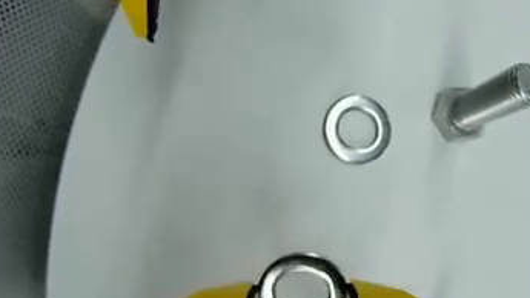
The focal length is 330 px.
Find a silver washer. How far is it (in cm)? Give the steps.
Pixel: (354, 103)
Edge pixels: (357, 94), (357, 163)
Apparent span = 163 - 94 = 69 px
True span ~ 3.7 cm
Depth = focal length * true span / apparent span = 330 * 3.7 / 69 = 17.7 cm
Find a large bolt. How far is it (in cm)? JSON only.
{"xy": [463, 111], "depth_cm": 14.9}
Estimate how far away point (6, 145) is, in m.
0.160
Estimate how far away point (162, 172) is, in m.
0.160
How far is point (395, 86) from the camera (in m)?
0.172
